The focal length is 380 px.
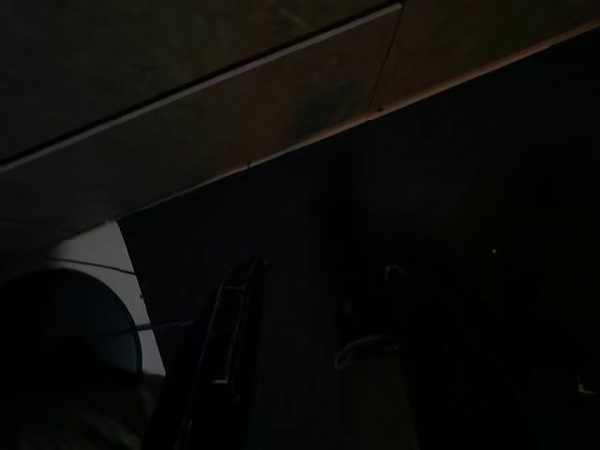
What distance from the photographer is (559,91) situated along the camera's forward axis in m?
0.67

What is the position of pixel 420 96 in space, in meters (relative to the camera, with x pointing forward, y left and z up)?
(0.668, -0.209, 0.226)

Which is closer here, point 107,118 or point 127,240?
point 107,118

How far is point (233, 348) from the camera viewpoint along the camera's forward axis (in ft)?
0.23

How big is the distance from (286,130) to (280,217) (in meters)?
0.17

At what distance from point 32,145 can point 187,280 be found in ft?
1.18

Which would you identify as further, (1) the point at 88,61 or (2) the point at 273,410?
(2) the point at 273,410

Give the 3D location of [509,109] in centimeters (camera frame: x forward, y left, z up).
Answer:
(66.7, -36.7, 20.4)

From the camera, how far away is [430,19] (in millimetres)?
387

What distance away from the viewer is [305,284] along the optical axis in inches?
25.36

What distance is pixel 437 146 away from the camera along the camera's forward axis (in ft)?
2.17

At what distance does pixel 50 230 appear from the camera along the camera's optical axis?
0.57 meters

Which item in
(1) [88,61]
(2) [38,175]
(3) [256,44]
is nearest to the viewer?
(1) [88,61]

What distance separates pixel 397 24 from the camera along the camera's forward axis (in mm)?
374

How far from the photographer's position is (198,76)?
333mm

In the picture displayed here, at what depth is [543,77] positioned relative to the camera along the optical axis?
2.207 ft

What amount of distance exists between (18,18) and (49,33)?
1.8 cm

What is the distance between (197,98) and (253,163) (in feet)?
0.99

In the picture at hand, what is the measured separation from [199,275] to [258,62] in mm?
410

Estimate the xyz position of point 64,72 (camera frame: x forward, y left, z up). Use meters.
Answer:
(0.270, 0.170, 0.108)

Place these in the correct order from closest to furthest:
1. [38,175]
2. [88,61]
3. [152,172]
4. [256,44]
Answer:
[88,61] < [256,44] < [38,175] < [152,172]

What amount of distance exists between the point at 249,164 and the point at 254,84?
291 mm

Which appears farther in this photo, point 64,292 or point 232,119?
point 64,292
